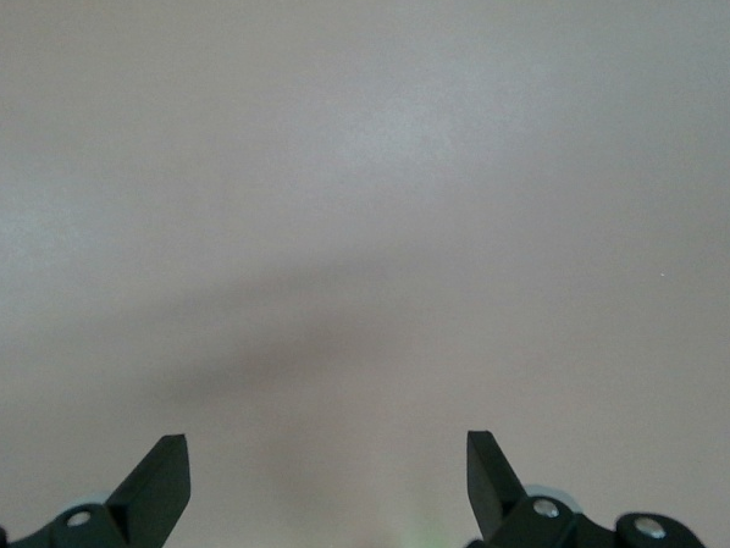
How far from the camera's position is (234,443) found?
65.7 cm

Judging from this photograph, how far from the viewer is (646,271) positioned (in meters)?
0.62

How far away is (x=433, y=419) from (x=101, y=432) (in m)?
0.46

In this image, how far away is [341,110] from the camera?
1.917ft

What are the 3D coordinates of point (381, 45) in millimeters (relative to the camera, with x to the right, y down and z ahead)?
(20, -279, 572)

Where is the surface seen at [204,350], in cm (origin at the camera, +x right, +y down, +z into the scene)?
(-21.6, 10.4, 63.3)

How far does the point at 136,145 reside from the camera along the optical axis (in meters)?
0.59

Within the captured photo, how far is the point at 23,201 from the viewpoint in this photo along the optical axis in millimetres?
594

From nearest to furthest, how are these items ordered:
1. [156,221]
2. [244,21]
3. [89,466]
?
[244,21]
[156,221]
[89,466]

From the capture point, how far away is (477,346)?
25.20 inches

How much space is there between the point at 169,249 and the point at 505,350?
1.531ft

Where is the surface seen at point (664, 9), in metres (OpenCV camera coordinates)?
(0.363, -0.321, 0.568)

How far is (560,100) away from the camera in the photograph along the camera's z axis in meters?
0.59

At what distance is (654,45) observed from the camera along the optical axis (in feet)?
1.89

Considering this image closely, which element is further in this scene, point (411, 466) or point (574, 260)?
point (411, 466)

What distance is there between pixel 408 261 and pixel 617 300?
0.937 feet

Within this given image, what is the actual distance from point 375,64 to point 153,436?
0.58m

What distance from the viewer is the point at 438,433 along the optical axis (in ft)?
2.17

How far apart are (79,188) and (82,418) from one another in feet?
1.03

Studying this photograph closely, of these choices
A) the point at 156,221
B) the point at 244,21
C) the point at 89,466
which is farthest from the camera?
the point at 89,466

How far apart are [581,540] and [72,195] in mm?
667

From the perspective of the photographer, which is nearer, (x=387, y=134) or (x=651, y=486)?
(x=387, y=134)
